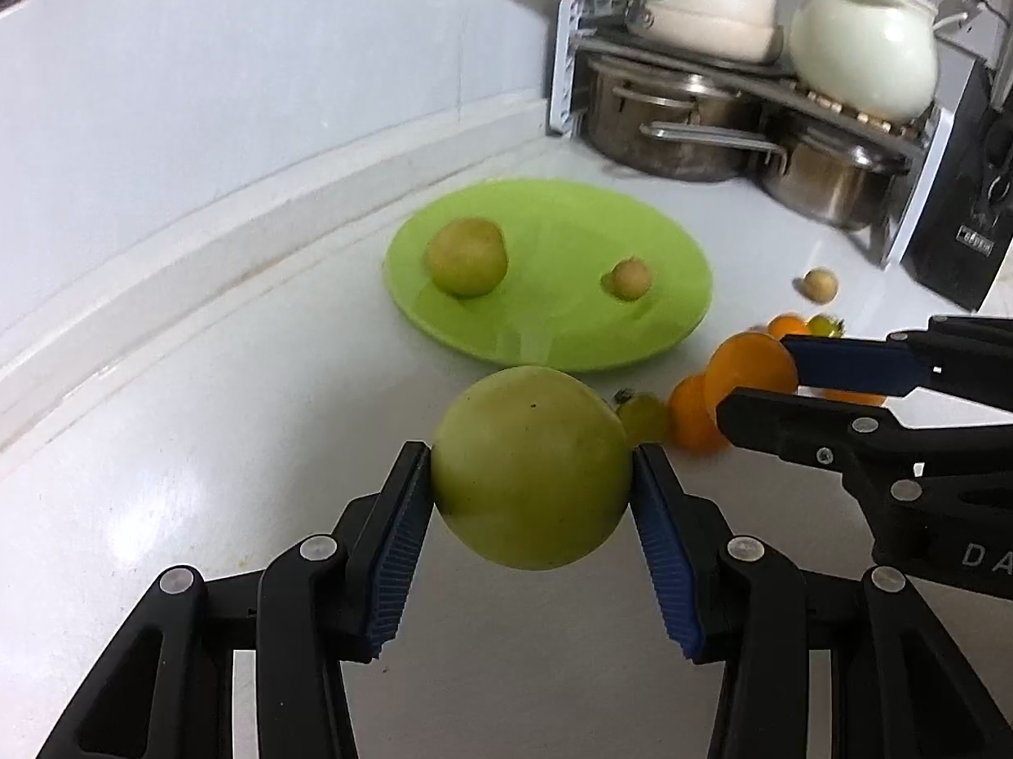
In reality, the green fruit at <529, 451> is 4 centimeters wide.
The segment joining the white pot at <860, 39> and the green fruit at <529, 451> has a length of 44 centimeters.
